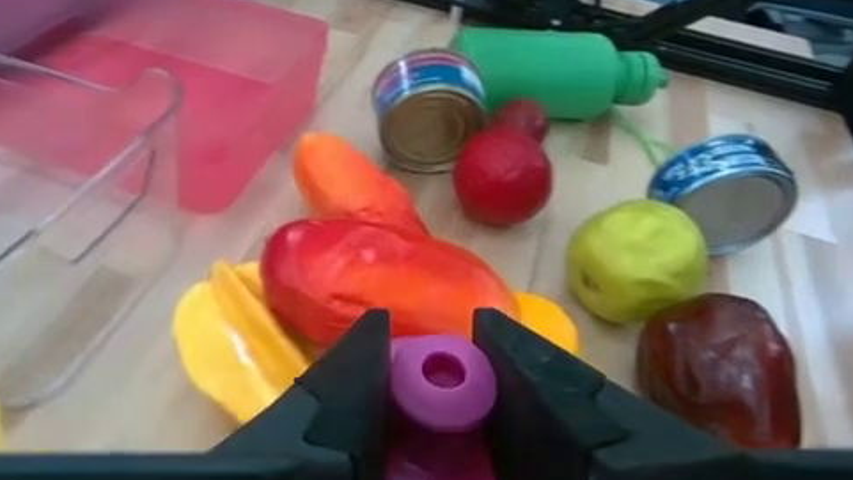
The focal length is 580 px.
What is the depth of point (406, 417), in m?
0.084
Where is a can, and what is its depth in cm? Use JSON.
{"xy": [727, 181], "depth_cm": 35.9}
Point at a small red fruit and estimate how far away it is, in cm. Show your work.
Position in the image: (504, 169)
Opposite edges: (453, 177), (550, 177)
Size in pixels = 550 − 453 = 97 px
Actual size ≈ 6.4 cm
Depth = focal length × actual size / size in pixels = 580 × 6.4 / 97 = 38.3 cm
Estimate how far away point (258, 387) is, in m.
0.250
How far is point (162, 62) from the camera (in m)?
0.512
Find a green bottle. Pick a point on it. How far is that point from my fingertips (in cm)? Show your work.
Where the fingertips would meet: pixel (436, 335), depth ≈ 11.0 cm
Green bottle: pixel (559, 68), depth ≈ 46.8 cm
Ahead = object depth − fingertip depth = 46.8 − 11.0 = 35.8 cm
Right of the fingertips ≈ 13.4 cm
Down from the fingertips ≈ -15.5 cm
Total distance = √(ahead² + right² + down²) = √(35.8² + 13.4² + (-15.5)²) = 41.2 cm
